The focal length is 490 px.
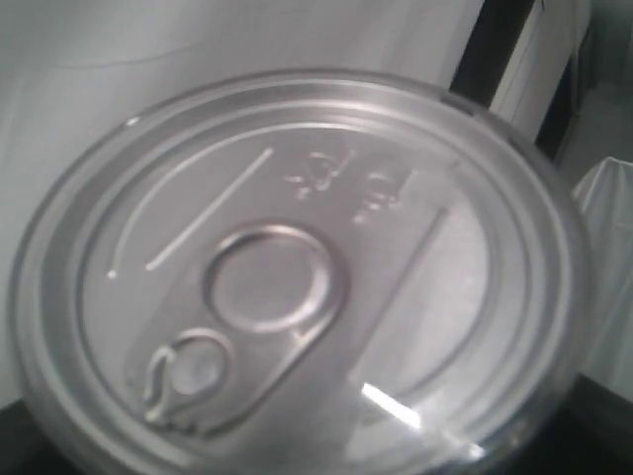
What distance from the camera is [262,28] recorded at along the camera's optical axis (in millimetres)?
477

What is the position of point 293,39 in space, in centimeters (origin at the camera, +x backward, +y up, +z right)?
(-51.3, 18.5, -2.4)

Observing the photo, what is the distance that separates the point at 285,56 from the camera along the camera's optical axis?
1.674 ft

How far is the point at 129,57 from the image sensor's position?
14.82 inches

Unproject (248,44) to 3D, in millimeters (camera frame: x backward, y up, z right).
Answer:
(-467, 163, -64)

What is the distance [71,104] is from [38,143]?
36 mm

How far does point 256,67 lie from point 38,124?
21.2cm

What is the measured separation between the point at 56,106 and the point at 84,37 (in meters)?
0.053

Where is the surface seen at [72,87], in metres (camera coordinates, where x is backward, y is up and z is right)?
(-0.349, 0.091, -0.172)

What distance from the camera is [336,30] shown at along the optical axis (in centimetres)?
56.3

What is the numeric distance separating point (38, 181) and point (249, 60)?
8.72 inches

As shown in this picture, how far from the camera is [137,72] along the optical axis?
1.262 feet

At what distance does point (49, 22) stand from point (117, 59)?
0.170 ft

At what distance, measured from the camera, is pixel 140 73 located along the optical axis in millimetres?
387

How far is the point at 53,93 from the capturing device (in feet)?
1.116

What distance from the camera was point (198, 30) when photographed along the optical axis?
1.374 feet

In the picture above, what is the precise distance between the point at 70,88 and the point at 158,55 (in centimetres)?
7.7

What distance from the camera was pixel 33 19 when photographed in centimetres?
31.8
